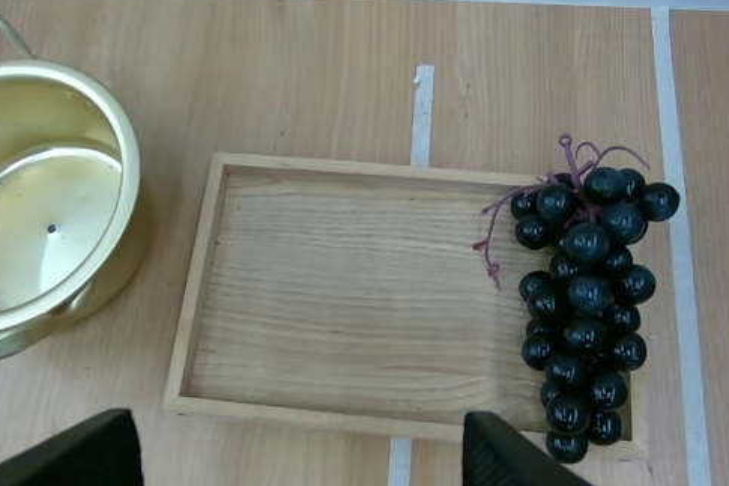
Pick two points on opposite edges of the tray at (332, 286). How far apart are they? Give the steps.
True size: about 15.9 cm
Edges: (353, 431), (374, 164)
Size in the image = sqrt((374 - 353)^2 + (431 - 164)^2) = 268 px
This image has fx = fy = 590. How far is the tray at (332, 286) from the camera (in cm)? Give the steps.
Distance = focal length * true size / size in the image = 590 * 15.9 / 268 = 35.0 cm
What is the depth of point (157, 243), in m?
0.38
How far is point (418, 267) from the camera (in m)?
0.35
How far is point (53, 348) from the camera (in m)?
0.36
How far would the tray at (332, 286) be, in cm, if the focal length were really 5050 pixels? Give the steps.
Distance = focal length * true size / size in the image = 5050 * 15.9 / 268 = 299.6 cm
